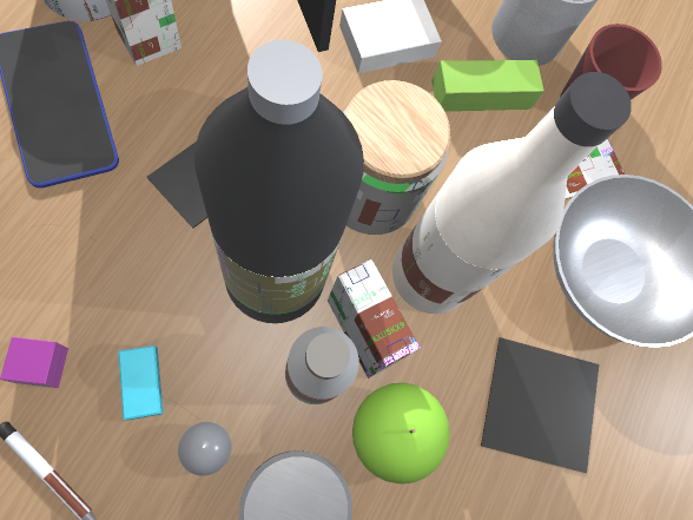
depth of the spot at x=58, y=386
Options: 49.3cm | 25.9cm
49.3cm
depth of the spot at x=596, y=45
Options: 26.9cm | 5.8cm | 12.4cm | 58.2cm
58.2cm
depth of the jar at pixel x=396, y=152
Options: 189.0cm | 92.2cm | 22.0cm | 45.0cm
45.0cm
depth of the box at pixel x=371, y=318
Options: 21.8cm | 10.5cm | 45.2cm
45.2cm
depth of the block at pixel x=140, y=382
Options: 105.0cm | 224.9cm | 49.0cm | 482.0cm
49.0cm
depth of the spot at x=334, y=311
Options: 53.4cm | 96.2cm
53.4cm
Estimate the distance that separates the block at pixel x=140, y=382 and the box at pixel x=371, y=318.
Options: 19.2cm | 9.1cm
19.2cm
